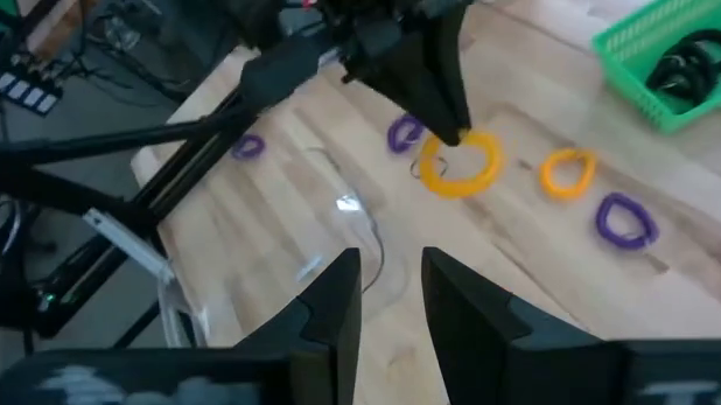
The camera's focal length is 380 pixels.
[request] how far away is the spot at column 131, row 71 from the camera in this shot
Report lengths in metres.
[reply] 1.473 metres.
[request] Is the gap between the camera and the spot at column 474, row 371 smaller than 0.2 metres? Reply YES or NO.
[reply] YES.
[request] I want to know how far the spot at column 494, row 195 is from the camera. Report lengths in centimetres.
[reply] 40.8 centimetres.
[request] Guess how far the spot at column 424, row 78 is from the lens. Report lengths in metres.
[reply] 0.209 metres.
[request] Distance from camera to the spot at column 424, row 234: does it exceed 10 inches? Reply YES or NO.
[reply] YES.
